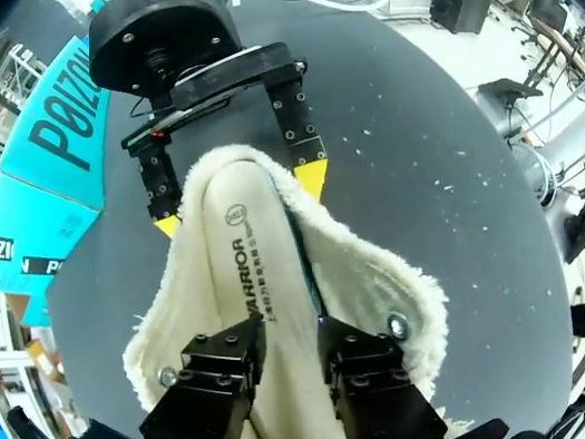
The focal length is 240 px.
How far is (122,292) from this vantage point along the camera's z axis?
17.7cm

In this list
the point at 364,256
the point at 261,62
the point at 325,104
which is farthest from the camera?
the point at 325,104

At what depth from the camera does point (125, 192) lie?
0.205 metres

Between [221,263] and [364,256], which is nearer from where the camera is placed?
[364,256]

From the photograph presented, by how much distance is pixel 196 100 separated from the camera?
0.380 feet

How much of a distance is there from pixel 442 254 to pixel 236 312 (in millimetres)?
143

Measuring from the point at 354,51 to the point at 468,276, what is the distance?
245mm

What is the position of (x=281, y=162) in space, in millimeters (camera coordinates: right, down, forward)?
(-8, -44, 178)

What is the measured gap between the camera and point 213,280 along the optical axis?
131mm

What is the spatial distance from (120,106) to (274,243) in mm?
337

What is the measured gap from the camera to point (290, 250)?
124 millimetres

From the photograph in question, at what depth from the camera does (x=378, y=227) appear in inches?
6.14

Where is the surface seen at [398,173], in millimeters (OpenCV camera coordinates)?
(80, -36, 163)

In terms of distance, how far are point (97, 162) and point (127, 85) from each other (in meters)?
0.200

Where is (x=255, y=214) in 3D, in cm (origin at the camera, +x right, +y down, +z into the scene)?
(-2.1, -0.3, 13.5)

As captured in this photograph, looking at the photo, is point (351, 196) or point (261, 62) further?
point (351, 196)

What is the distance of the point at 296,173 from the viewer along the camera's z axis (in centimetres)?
13.5

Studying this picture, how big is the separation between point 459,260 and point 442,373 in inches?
3.43

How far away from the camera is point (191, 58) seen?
0.105 meters

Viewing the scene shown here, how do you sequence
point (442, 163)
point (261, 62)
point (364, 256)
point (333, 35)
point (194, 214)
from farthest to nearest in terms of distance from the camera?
1. point (333, 35)
2. point (442, 163)
3. point (194, 214)
4. point (261, 62)
5. point (364, 256)

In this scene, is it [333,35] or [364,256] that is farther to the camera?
[333,35]

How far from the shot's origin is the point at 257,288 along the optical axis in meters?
0.122

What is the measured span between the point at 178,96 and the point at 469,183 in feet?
0.717
